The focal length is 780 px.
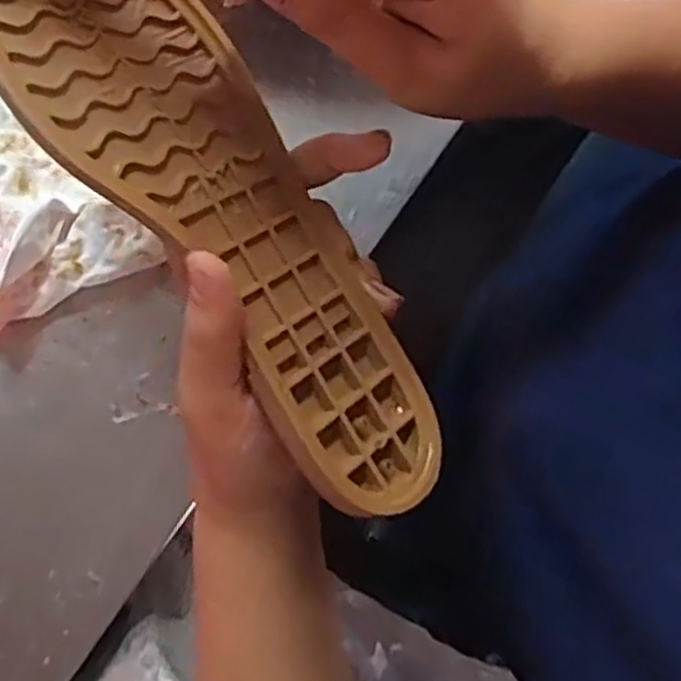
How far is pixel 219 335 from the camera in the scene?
9.62 inches

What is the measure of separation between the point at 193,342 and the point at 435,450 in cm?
9.4

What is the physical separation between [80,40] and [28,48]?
0.80 inches

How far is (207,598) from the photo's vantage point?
0.30m

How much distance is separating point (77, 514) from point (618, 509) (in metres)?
0.22

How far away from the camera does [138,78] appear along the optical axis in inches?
10.12

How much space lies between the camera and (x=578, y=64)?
288mm

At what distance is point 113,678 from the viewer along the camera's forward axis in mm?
359

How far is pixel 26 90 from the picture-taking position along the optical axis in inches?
9.05

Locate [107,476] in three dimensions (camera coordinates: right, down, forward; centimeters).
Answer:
(-10.8, 6.1, 36.2)

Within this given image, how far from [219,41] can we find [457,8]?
9.6cm

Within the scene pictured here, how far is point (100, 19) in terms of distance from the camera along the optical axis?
255 millimetres

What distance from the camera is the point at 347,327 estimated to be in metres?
0.29

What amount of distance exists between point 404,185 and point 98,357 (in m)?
0.17

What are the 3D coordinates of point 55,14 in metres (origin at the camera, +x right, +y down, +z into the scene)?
(-0.097, -0.111, 0.241)

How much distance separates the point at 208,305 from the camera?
0.24m

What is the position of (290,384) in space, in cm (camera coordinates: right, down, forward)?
(-1.8, 1.3, 26.3)
